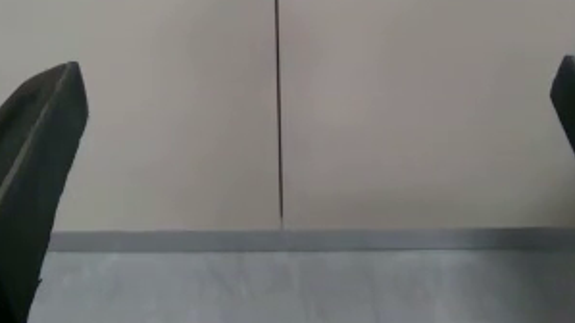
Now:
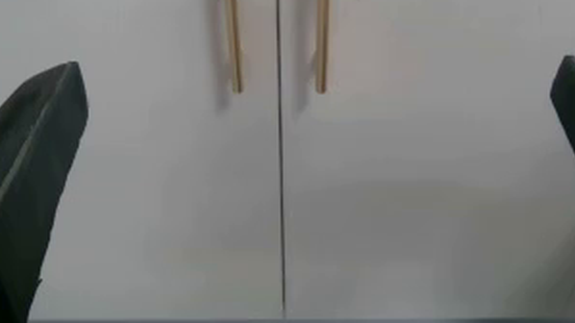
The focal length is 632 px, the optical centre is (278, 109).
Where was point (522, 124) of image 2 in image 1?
out of view
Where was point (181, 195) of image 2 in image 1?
[157, 51]
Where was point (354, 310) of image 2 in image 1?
[363, 218]
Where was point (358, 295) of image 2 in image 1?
[368, 196]
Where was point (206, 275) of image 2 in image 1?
[189, 168]
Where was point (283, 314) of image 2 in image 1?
[281, 223]
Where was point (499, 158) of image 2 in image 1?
out of view
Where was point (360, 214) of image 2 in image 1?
[372, 81]
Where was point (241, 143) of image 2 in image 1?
out of view
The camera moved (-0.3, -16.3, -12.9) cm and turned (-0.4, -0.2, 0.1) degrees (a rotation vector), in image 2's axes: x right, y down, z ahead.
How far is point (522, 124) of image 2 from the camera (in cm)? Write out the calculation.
In image 1: out of view, so can't triangulate
Estimated depth ≈ 67.9 cm
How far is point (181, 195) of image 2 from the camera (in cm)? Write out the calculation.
In image 1: (157, 51)
Lens distortion: small
With the camera's turn undone = (157, 51) rotated by (0.4, 0.2, -0.1) degrees = (159, 47)
Parallax in y = 47 - 195 = -148 px
Pixels from centre = 47 - 109 = -62 px
Depth = (focal length × move down - pixels from centre × move ahead) / parallax = (632 × (-16.3) - (-62) × (-12.9)) / (-148) = (-10301.6 - 799.8) / (-148) = -11101.4 / (-148) = 75.0 cm
